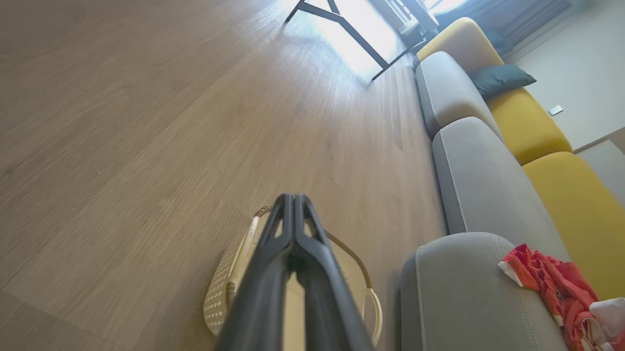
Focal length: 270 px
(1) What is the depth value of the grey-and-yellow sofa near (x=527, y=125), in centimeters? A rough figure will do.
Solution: 198 cm.
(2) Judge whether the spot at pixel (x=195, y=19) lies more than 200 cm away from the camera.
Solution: Nope.
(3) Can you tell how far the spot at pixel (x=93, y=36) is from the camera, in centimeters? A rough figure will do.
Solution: 58 cm.
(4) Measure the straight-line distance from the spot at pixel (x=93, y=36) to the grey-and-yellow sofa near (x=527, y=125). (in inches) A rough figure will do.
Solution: 97 in.
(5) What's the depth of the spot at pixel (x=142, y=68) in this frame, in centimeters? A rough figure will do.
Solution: 63 cm.
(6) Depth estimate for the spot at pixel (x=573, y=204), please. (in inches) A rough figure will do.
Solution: 59 in.
